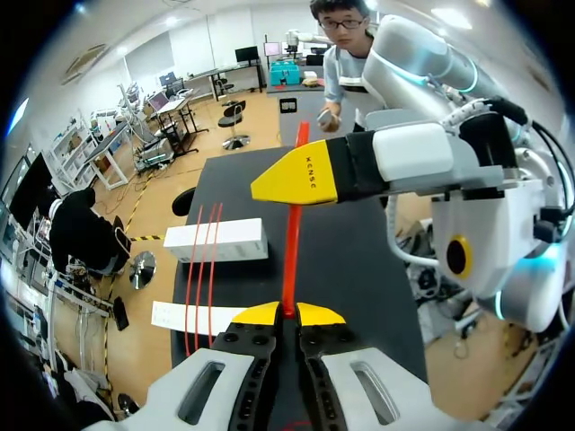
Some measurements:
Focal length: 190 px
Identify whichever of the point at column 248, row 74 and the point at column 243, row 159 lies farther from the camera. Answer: The point at column 248, row 74.
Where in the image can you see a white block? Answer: column 220, row 241
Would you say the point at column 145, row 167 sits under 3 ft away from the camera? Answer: No.
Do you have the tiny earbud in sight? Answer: No.
